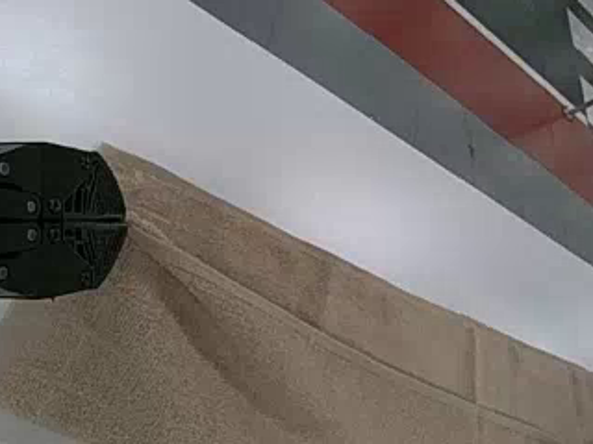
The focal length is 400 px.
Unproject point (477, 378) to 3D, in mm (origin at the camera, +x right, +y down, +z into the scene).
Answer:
(185, 162, 430)

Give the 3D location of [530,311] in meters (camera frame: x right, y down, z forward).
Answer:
(0.292, 0.113, 0.528)

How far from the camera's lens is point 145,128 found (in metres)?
0.31

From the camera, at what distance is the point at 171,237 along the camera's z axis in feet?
0.96

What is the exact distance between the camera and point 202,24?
14.96 inches

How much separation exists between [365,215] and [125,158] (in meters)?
0.24

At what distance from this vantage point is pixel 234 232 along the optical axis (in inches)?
12.77

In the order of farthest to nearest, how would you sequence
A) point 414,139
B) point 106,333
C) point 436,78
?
1. point 436,78
2. point 414,139
3. point 106,333

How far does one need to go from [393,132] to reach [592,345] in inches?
57.51

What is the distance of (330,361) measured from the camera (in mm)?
337

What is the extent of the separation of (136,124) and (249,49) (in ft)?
0.52

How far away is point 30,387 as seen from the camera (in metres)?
0.22

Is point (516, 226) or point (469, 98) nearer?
point (516, 226)

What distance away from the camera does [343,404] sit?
1.093ft

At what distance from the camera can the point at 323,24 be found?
6.153 ft

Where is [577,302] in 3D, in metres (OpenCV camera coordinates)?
(0.394, 0.114, 0.600)

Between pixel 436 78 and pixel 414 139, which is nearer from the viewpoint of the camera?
pixel 414 139

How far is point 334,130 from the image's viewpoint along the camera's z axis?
433 millimetres

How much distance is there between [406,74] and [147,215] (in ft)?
6.91

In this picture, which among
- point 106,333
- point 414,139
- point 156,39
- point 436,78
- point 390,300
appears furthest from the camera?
point 436,78

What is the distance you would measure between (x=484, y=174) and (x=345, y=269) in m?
2.13

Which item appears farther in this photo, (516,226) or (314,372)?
(516,226)

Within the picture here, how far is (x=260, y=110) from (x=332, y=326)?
0.696 feet
